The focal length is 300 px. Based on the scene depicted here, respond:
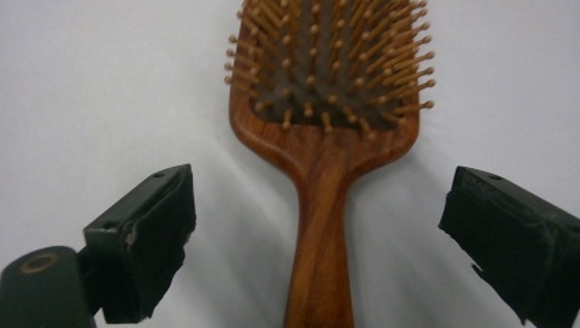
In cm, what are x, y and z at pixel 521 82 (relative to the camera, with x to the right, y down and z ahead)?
(12.2, -4.3, 15.5)

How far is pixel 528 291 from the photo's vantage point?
66mm

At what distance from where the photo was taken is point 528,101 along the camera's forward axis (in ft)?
0.497

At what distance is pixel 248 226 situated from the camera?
123 millimetres

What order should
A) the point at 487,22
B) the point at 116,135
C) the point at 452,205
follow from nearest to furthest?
the point at 452,205, the point at 116,135, the point at 487,22

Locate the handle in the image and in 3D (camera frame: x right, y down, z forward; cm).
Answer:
[320,226], at (1.1, 2.3, 10.8)

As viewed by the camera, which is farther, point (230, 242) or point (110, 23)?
point (110, 23)

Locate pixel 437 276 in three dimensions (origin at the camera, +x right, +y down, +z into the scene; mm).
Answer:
(60, 46, 121)

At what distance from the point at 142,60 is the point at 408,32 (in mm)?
125

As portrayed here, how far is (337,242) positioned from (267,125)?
2.08 inches

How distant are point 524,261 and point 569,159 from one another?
0.375ft

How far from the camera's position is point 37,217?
0.391 ft

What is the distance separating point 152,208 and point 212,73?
98 millimetres

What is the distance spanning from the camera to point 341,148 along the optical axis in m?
0.118

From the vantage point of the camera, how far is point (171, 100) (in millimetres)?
140

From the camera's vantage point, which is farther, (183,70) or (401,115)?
(183,70)

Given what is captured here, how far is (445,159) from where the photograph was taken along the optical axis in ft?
0.454

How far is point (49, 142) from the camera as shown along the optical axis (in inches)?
5.10
